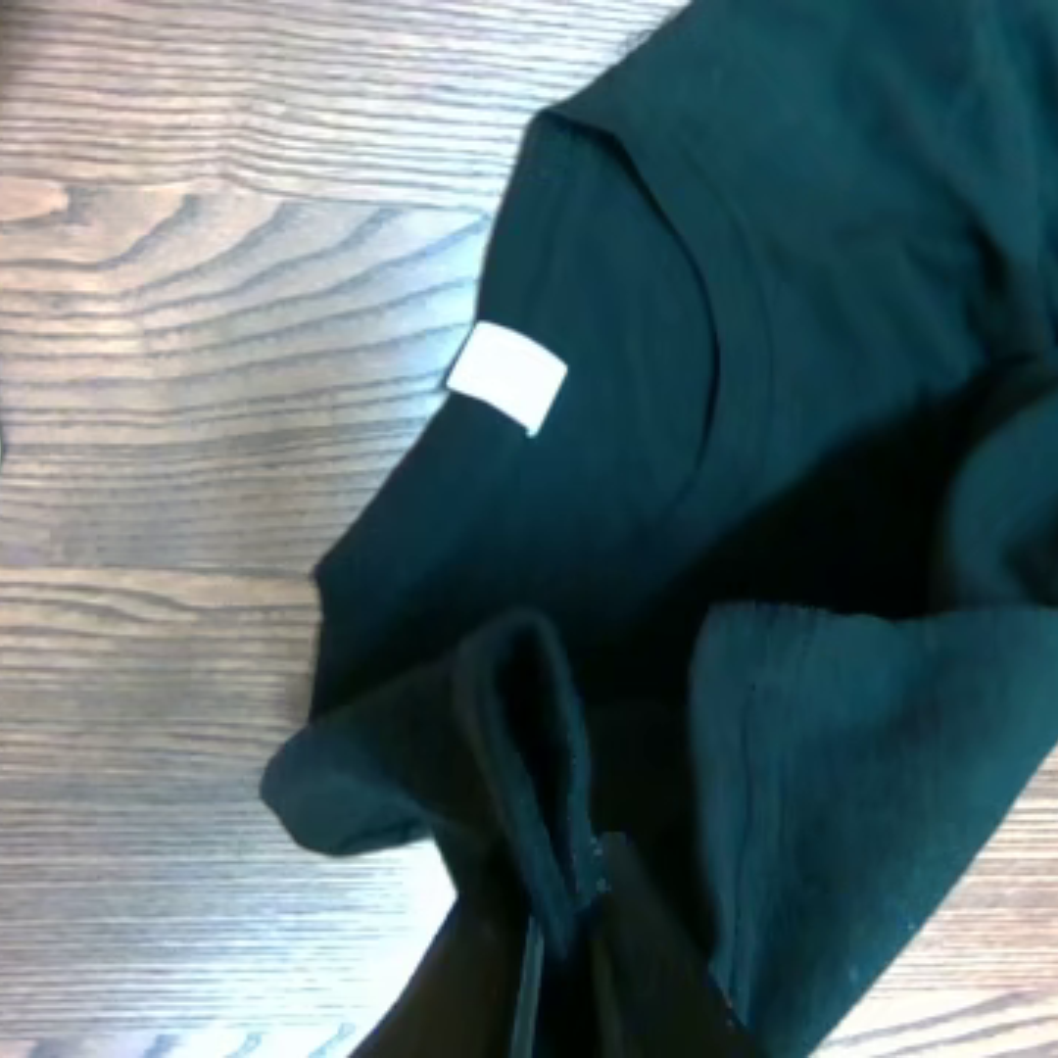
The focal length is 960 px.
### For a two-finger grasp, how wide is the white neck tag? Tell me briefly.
Something like 2.4 centimetres.

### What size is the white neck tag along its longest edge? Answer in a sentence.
My estimate is 3.5 centimetres.

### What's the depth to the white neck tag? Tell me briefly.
Close to 31.8 centimetres.

